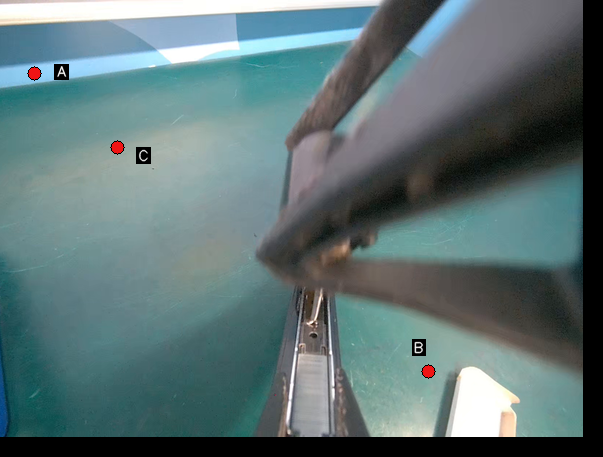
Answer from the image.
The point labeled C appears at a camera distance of 0.270 metres.
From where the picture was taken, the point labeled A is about 0.310 metres away.
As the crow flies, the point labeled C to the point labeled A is 0.149 metres.
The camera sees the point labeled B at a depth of 0.173 metres.
